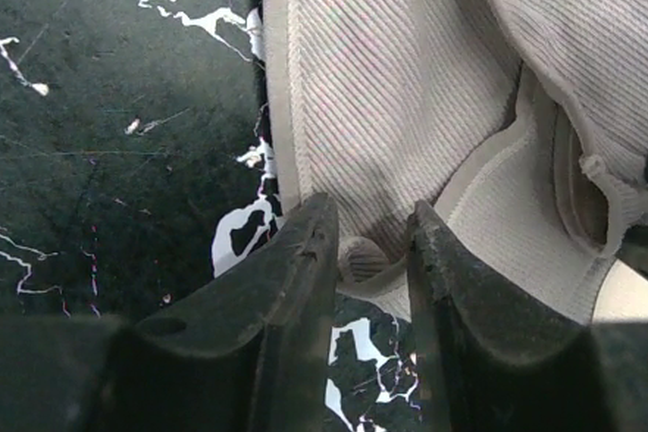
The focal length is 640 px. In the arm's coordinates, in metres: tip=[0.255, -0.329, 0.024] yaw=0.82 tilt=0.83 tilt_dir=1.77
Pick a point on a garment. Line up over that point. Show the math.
Garment: pixel (540, 22)
Going straight down, the gripper lands at: (360, 205)
Error right in the image ~ 0.052 m
Error up in the image ~ 0.041 m
Image right, in the arm's axes = (cos(yaw), sin(yaw)) = (cos(0.82), sin(0.82)) = (0.682, 0.731)
Image up, in the arm's axes = (-sin(yaw), cos(yaw)) = (-0.731, 0.682)
Move = error right * image right + error up * image up = 0.052 * (0.682, 0.731) + 0.041 * (-0.731, 0.682) = (0.005, 0.066) m
Goal = tip + move = (0.255, -0.329) + (0.005, 0.066) = (0.260, -0.263) m
Distance to move = sqrt(0.005**2 + 0.066**2) = 0.066 m
Lined up already (within 0.02 m)? 0.066 >= 0.02, so no
